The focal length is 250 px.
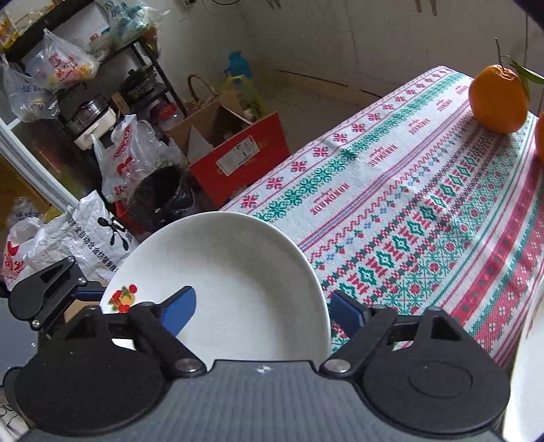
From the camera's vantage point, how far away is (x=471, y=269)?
132mm

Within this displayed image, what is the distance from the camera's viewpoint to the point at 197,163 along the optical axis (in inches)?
25.91

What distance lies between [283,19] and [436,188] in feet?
4.573

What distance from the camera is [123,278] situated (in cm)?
18.1

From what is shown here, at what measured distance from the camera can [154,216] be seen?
0.752 meters

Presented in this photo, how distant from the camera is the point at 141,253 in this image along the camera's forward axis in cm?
17.6

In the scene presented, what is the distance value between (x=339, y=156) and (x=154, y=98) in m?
1.233

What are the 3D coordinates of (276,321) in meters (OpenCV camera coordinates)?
(0.007, 0.051, 0.140)

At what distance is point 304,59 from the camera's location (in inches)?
46.12

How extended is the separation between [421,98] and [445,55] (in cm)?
71.1

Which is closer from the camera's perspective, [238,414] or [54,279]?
[238,414]

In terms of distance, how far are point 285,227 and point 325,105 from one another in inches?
50.64

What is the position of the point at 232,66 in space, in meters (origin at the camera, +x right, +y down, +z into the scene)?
(-0.183, -0.984, 1.253)

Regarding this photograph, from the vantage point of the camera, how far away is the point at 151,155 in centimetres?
93.1

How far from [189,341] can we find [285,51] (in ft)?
5.209

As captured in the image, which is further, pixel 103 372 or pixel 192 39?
pixel 192 39

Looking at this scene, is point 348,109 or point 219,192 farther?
point 348,109

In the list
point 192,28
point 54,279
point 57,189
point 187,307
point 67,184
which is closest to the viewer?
point 187,307

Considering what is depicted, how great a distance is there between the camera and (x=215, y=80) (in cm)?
138.8

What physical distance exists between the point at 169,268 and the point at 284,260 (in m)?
0.088

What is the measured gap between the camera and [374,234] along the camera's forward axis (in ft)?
0.568

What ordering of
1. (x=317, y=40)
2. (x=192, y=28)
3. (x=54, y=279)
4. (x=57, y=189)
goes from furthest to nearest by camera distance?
(x=192, y=28), (x=317, y=40), (x=57, y=189), (x=54, y=279)

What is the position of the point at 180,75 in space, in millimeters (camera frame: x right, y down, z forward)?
(-507, -967, 1268)
